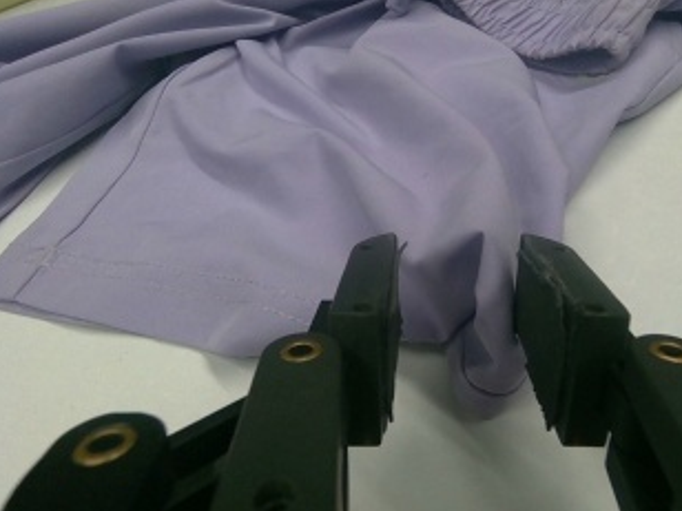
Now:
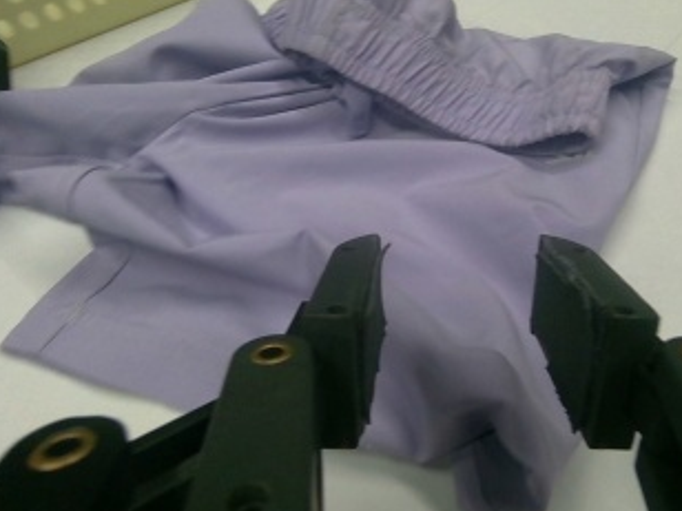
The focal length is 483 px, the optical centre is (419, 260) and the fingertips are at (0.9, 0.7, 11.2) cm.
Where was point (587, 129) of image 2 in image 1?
[612, 46]
